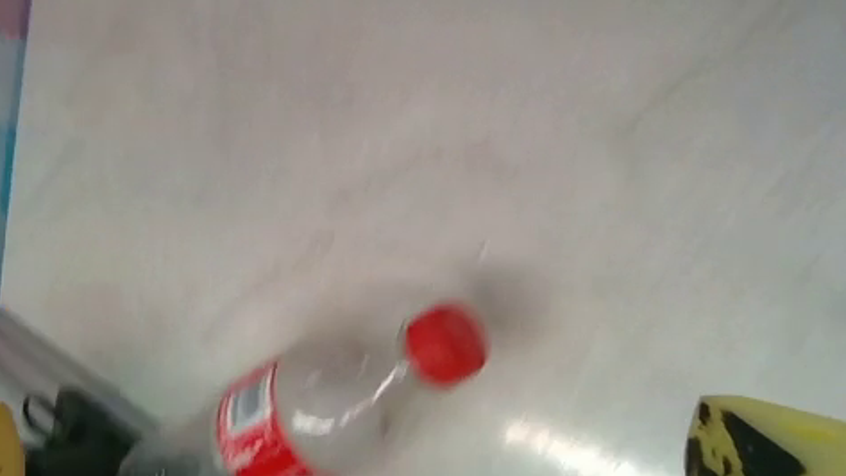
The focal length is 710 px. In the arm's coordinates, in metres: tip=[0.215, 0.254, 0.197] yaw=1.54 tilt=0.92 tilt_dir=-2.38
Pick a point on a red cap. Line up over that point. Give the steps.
Red cap: at (446, 346)
Where the gripper would land: (741, 331)
Offset right in the image ≈ -0.092 m
Offset up in the image ≈ -0.007 m
Image right, in the arm's axes = (cos(yaw), sin(yaw)) = (cos(1.54), sin(1.54)) = (0.031, 1.000)
Image up, in the arm's axes = (-sin(yaw), cos(yaw)) = (-1.000, 0.031)
Move = offset right × image right + offset up × image up = -0.092 × (0.031, 1.000) + (-0.007) × (-1.000, 0.031) = (0.004, -0.092) m
Goal = tip + move = (0.215, 0.254) + (0.004, -0.092) = (0.219, 0.162) m
Distance to move = √(0.004² + (-0.092)²) = 0.092 m
Lined up before moving (within 0.02 m)? 0.092 ≥ 0.02, so no
